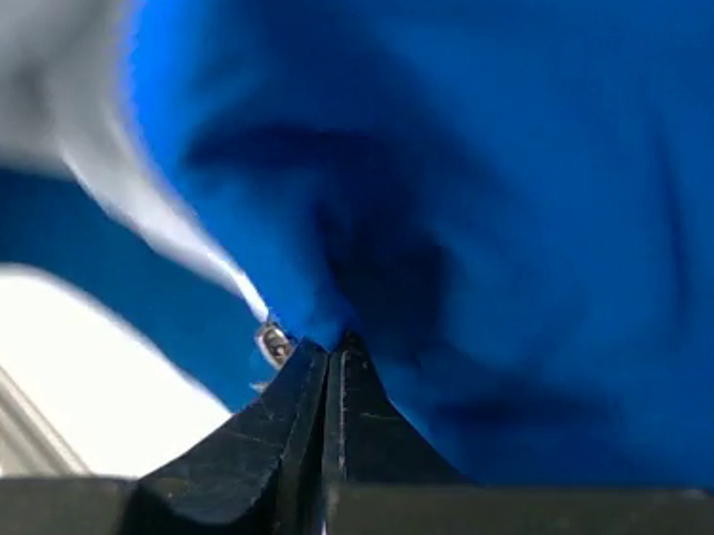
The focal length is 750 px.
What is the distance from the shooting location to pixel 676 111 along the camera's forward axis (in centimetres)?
13.9

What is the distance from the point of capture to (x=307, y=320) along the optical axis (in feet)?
0.475

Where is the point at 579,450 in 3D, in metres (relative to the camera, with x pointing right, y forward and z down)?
(0.048, 0.160, 0.039)

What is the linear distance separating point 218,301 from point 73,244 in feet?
0.166

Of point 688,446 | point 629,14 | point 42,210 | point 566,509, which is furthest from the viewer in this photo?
point 42,210

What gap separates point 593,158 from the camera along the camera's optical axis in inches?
5.62

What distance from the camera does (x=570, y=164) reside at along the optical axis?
143 millimetres

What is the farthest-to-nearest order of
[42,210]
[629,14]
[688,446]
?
[42,210] → [688,446] → [629,14]

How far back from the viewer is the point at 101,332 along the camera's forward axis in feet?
0.913

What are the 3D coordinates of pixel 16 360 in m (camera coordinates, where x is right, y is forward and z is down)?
(-0.143, 0.314, 0.039)

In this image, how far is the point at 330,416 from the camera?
10.2 cm

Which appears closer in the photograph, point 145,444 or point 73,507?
point 73,507

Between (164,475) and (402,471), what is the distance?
0.085 feet

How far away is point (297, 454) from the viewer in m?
0.088

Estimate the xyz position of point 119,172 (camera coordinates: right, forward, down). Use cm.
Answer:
(-7.4, 23.4, -3.0)

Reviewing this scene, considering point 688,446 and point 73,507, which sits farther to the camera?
point 688,446

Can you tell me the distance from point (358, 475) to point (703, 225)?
98 mm

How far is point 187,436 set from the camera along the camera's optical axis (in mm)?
255

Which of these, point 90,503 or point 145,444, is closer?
point 90,503

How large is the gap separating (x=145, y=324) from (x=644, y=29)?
17.3 cm

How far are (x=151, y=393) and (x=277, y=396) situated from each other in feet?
0.556

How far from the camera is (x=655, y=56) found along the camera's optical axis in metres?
0.137

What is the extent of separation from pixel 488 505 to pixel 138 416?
0.255 m
